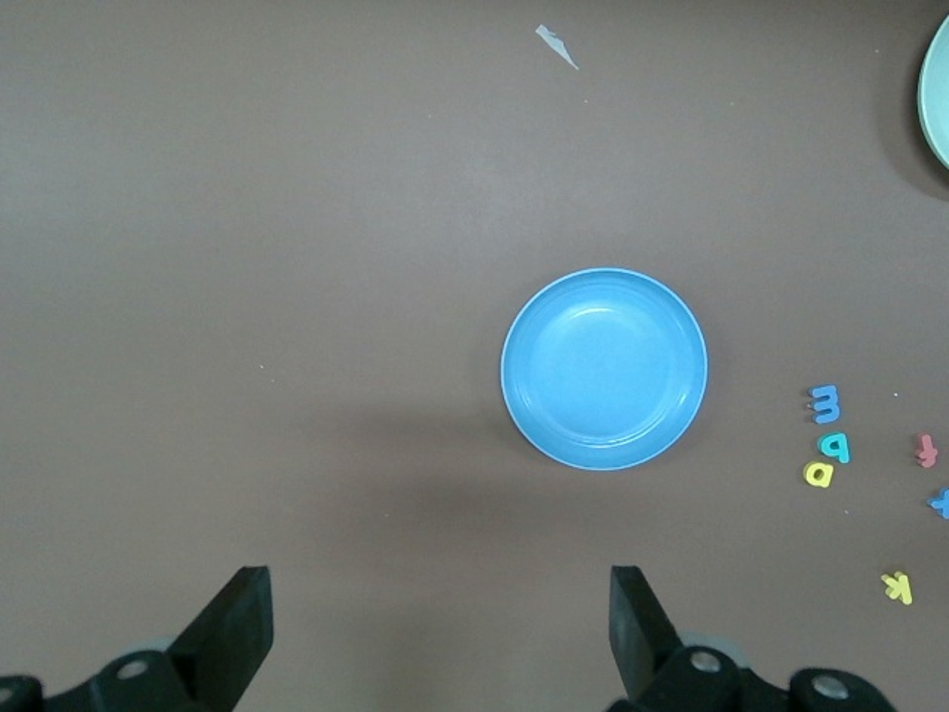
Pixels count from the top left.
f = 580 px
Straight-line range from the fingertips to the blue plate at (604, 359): 43 cm.
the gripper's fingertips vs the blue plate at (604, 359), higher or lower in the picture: Lower.
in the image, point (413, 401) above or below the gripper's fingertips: Above.
